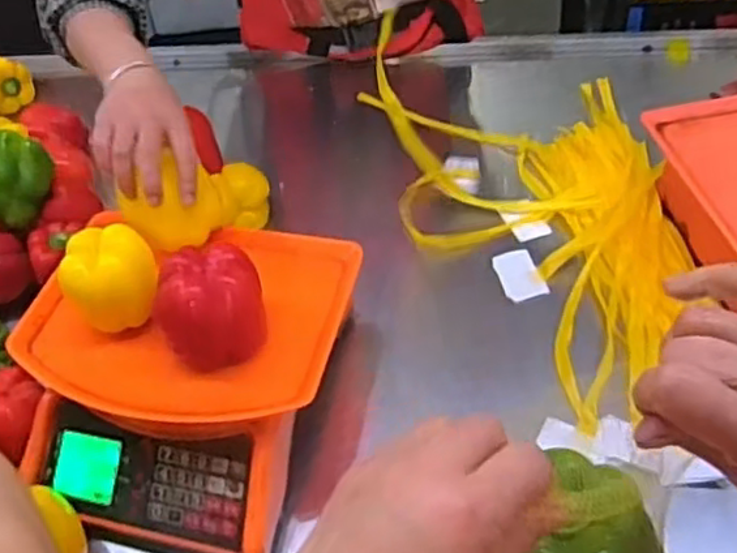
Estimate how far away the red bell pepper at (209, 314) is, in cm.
67.9
